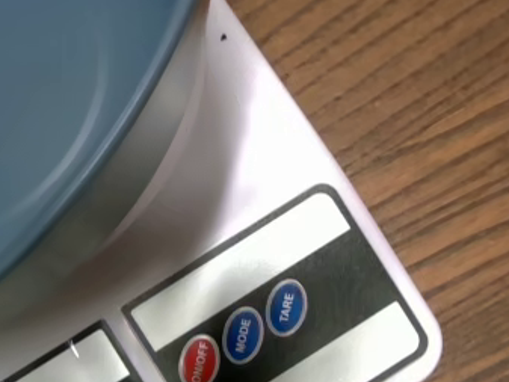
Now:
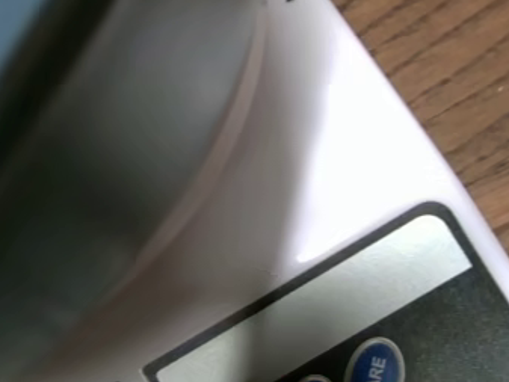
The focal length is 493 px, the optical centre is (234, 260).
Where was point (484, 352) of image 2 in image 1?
[359, 287]
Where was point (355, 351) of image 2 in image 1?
[273, 289]
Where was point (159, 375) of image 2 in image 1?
[133, 312]
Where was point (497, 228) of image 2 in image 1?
[375, 205]
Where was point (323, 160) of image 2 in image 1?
[248, 156]
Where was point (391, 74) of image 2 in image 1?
[299, 93]
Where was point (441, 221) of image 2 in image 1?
[330, 197]
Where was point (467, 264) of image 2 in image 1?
[347, 227]
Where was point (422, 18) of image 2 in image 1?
[322, 51]
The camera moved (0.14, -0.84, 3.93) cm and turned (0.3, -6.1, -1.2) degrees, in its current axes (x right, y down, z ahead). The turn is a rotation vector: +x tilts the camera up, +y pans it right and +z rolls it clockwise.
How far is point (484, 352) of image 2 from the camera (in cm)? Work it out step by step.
Same point in image 1: (359, 287)
Lens distortion: small
Corrected for the turn = (359, 287) rotated by (-0.3, 6.1, 1.2) degrees = (416, 294)
Shift in x = 416 − 484 = -68 px
Pixels from centre = 416 − 234 = 182 px
Depth = (focal length × move right − pixels from centre × move ahead) ÷ shift = (493 × 0.14 − 182 × 3.93) ÷ (-68) = (69.02 − 715.26) ÷ (-68) = -646.24 ÷ (-68) = 9.5 cm
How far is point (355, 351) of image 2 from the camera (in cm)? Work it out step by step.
Same point in image 1: (273, 289)
Lens distortion: small
Corrected for the turn = (273, 289) rotated by (-0.3, 6.1, 1.2) degrees = (326, 293)
Shift in y = 293 − 351 = -58 px
Pixels from centre = 293 − 260 = 33 px
Depth = (focal length × move down − pixels from centre × move ahead) ÷ shift = (493 × (-0.84) − 33 × 3.93) ÷ (-58) = (-414.12 − 129.69) ÷ (-58) = -543.81 ÷ (-58) = 9.4 cm
